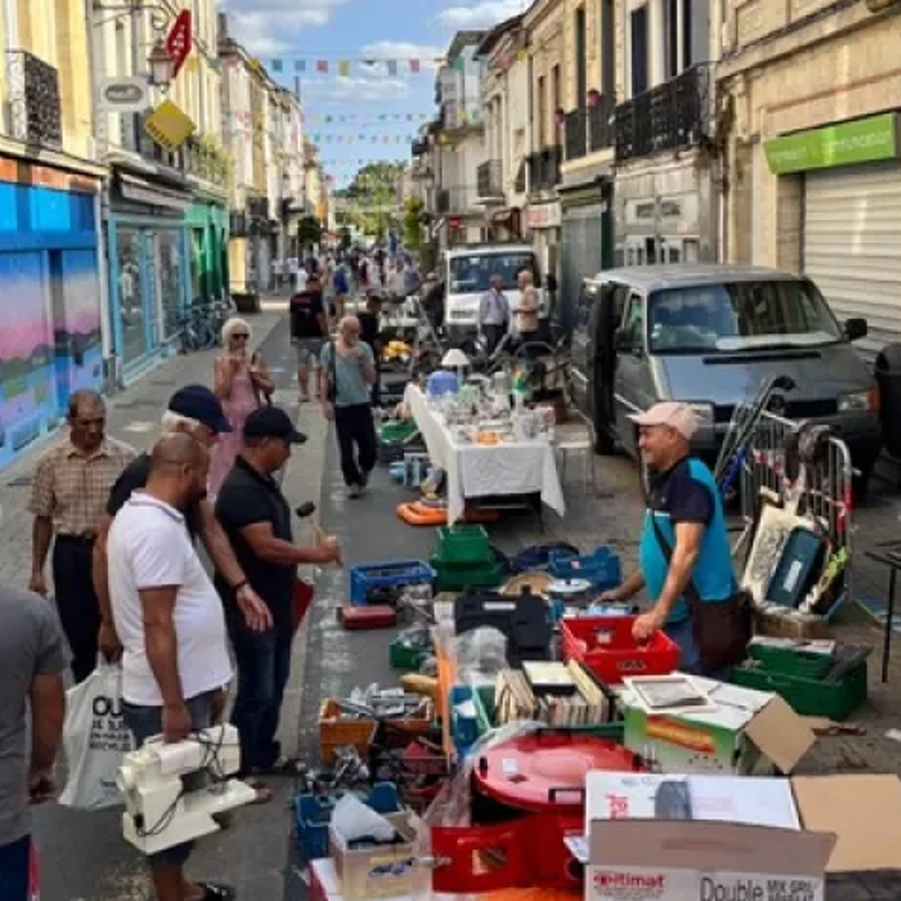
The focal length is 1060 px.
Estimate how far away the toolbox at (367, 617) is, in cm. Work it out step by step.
Edges: (338, 617), (397, 617)
Real span ≈ 36.8 cm
Span in the image = 397 - 338 = 59 px
Distance from the camera = focal length × real span / span in the image = 1060 × 36.8 / 59 = 661.2 cm
